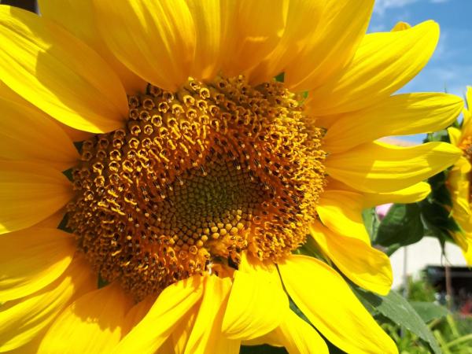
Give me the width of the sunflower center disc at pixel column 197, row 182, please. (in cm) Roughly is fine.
around 12 cm
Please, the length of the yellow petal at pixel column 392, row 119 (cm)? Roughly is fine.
around 7 cm
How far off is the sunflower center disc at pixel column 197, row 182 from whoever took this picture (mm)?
around 398 mm
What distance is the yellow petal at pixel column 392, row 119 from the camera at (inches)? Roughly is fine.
around 16 in
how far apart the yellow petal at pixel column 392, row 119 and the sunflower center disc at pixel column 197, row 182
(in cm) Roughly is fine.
around 10 cm
